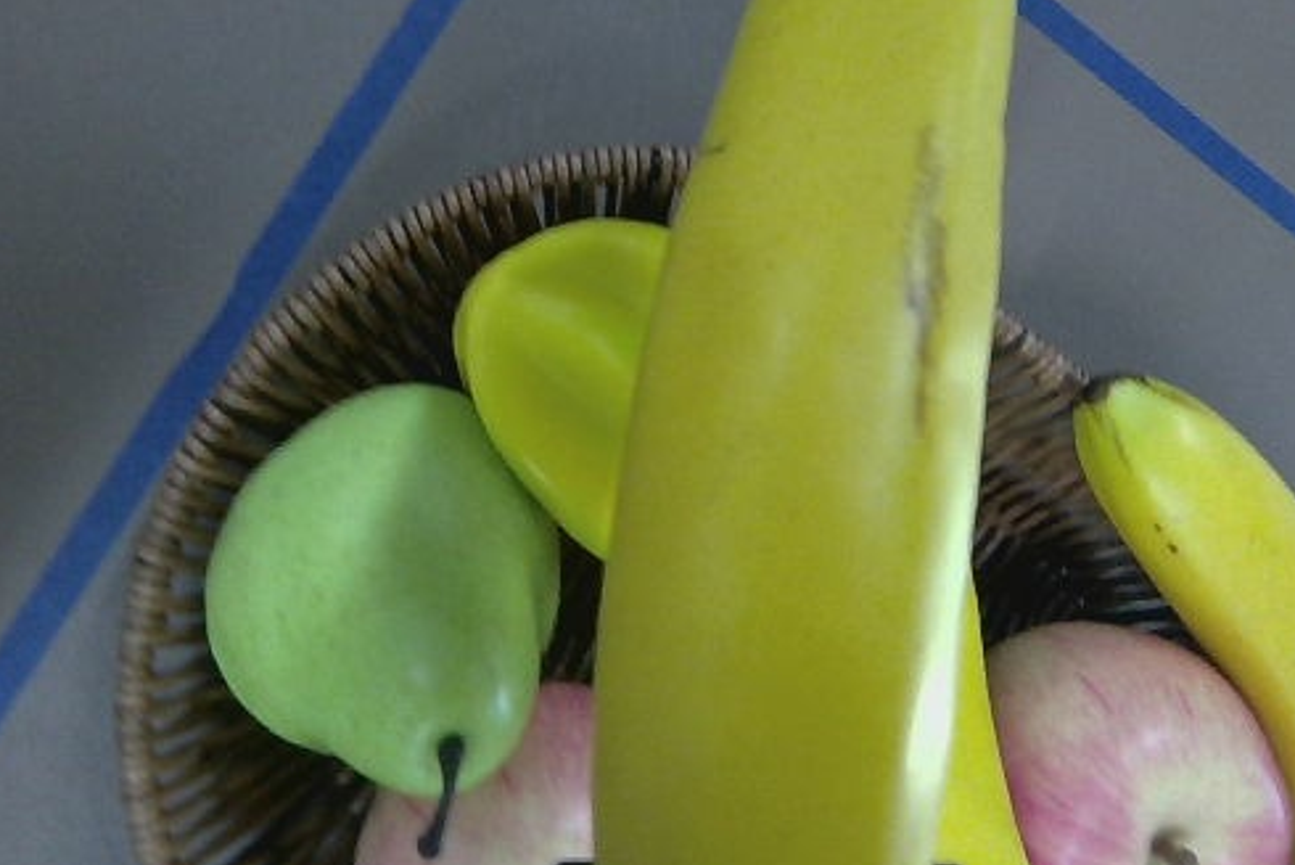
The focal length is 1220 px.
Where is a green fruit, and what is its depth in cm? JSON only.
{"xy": [381, 562], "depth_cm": 22.3}
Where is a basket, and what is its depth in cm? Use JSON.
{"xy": [247, 818], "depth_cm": 25.9}
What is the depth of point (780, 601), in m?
0.12
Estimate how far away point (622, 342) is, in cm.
24.8
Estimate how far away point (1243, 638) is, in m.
0.28
